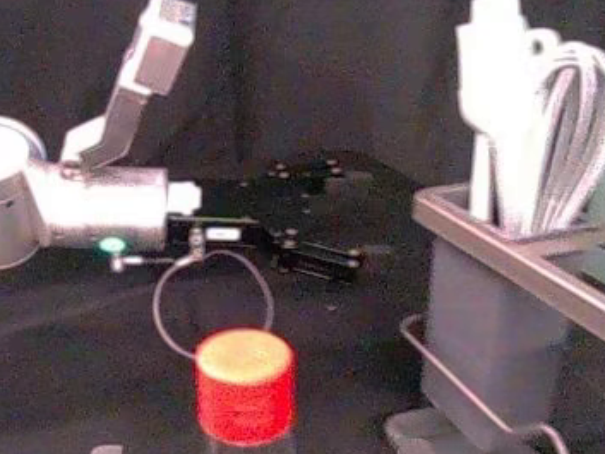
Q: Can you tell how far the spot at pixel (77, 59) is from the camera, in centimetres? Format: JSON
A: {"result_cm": 79.6}
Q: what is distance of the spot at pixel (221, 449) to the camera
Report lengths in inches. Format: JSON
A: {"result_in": 8.1}
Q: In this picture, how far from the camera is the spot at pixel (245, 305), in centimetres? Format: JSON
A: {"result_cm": 56.1}
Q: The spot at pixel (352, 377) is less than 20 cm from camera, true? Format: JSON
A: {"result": false}
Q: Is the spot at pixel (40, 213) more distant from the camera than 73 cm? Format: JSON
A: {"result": false}
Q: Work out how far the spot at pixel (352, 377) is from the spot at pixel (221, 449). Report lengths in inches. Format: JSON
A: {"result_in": 11.1}
